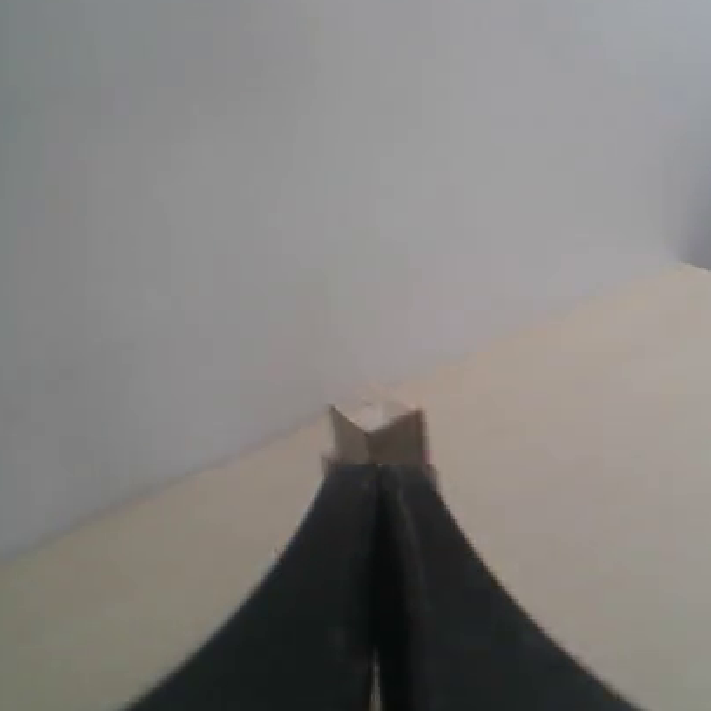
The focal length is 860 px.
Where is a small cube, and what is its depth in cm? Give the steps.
Location: (377, 433)
Endpoints: (332, 435), (426, 438)
Size in the image = √((426 − 332)² + (438 − 435)²) = 94 px
Actual size ≈ 5.3 cm
Depth = focal length × actual size ÷ size in the image = 860 × 5.3 ÷ 94 = 48.5 cm
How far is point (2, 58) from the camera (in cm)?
62.7
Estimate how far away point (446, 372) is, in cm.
96.4
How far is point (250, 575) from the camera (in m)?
0.696
